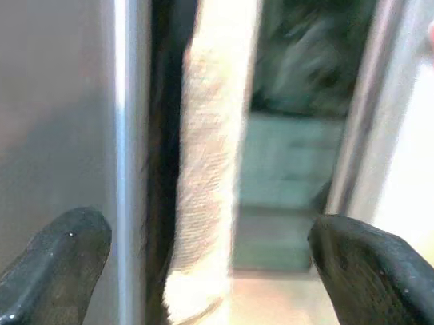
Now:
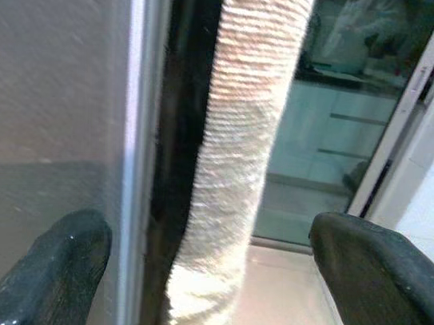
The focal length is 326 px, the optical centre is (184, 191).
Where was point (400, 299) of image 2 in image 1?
on the gripper
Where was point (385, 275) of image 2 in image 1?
on the gripper
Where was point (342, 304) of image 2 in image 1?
on the gripper
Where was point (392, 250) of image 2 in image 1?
on the gripper
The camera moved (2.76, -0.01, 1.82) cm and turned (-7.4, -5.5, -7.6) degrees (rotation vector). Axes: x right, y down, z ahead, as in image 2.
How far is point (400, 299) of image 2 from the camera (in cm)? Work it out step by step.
In image 1: it moves with the camera, so can't triangulate
Depth by eye ≈ 6.3 cm
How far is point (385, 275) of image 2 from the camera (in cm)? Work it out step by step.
In image 1: it moves with the camera, so can't triangulate
Depth by eye ≈ 6.8 cm
